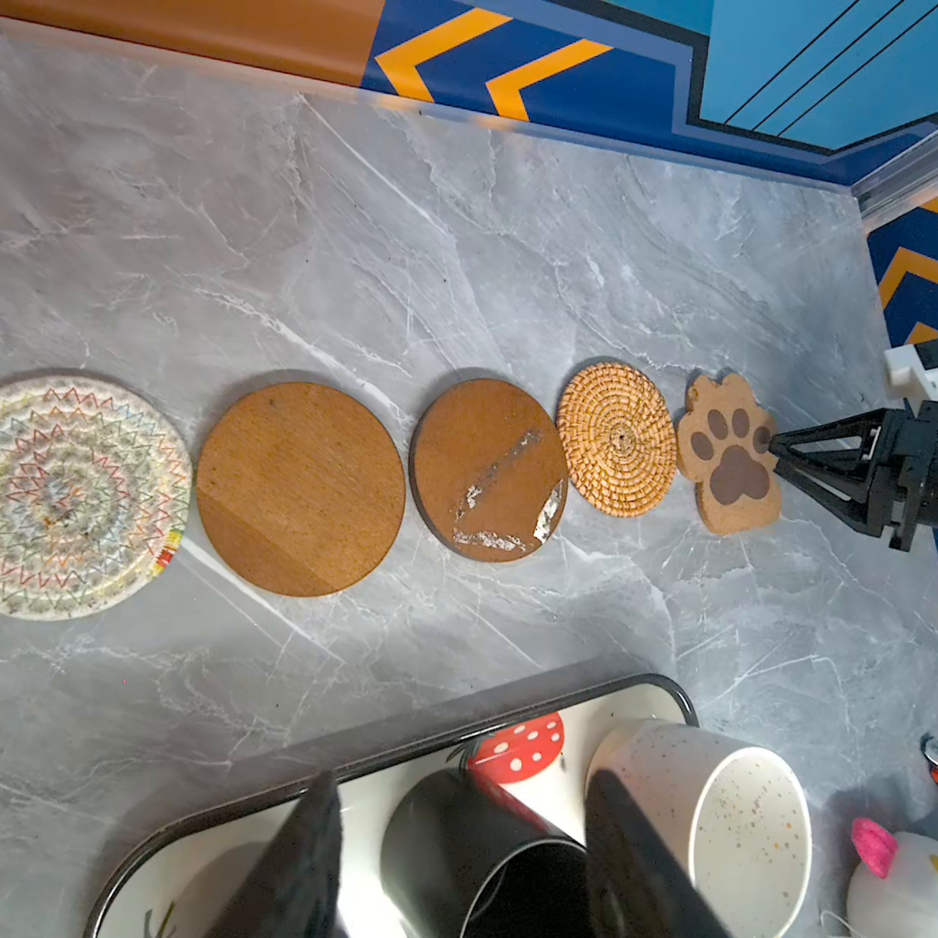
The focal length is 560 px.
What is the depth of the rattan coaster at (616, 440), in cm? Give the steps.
Physical size ≈ 10.9 cm
Edges: (599, 361), (637, 517)
Apparent size = √((637 - 599)² + (517 - 361)²) = 161 px
Depth = focal length × physical size / apparent size = 560 × 10.9 / 161 = 37.9 cm
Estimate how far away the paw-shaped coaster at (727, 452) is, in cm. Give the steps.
Physical size ≈ 11.9 cm
Edges: (721, 378), (734, 534)
Apparent size = √((734 - 721)² + (534 - 378)²) = 157 px
Depth = focal length × physical size / apparent size = 560 × 11.9 / 157 = 42.4 cm
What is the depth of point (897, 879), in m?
0.40
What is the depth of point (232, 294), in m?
0.31
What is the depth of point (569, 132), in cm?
45.0
